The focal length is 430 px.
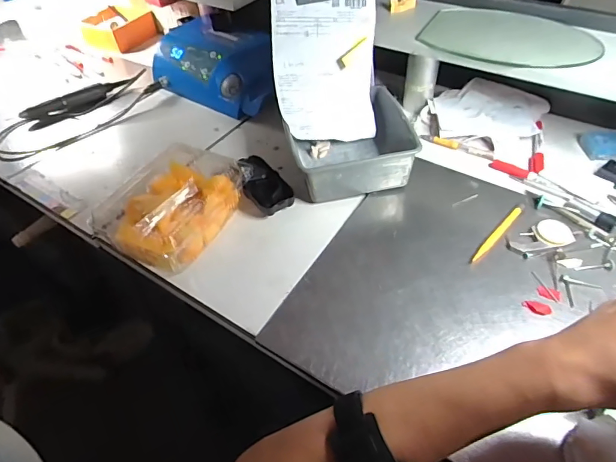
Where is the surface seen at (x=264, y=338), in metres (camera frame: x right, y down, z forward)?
(-0.046, 0.113, 0.451)

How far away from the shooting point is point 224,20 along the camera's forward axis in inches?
30.36

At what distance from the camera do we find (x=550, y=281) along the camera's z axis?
0.469 meters

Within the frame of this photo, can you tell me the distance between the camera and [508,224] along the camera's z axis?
0.515m

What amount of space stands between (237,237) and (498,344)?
32.2 centimetres

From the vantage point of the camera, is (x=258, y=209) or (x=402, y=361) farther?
(x=258, y=209)

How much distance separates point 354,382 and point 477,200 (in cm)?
29.6

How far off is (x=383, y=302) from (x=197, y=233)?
0.236m

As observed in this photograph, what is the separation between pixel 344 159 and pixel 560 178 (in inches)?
11.52

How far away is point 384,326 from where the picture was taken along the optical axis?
44.9cm

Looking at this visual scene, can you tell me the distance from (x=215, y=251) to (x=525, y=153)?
458mm

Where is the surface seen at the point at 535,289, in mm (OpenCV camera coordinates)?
(246, 63, 464)

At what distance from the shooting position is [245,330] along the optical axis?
458 mm

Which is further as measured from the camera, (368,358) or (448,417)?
(368,358)

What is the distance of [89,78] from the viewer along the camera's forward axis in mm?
845

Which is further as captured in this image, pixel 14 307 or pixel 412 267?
pixel 14 307

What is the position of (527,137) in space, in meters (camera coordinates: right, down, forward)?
(0.321, -0.137, 0.624)

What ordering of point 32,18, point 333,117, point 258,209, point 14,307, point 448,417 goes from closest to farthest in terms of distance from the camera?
point 448,417 → point 258,209 → point 333,117 → point 14,307 → point 32,18

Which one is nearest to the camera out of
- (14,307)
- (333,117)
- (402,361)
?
(402,361)

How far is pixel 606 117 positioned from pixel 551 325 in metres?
0.377

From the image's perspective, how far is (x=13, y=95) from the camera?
0.825m

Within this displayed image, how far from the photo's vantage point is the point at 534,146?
2.052 ft

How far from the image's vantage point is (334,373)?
42.0 centimetres
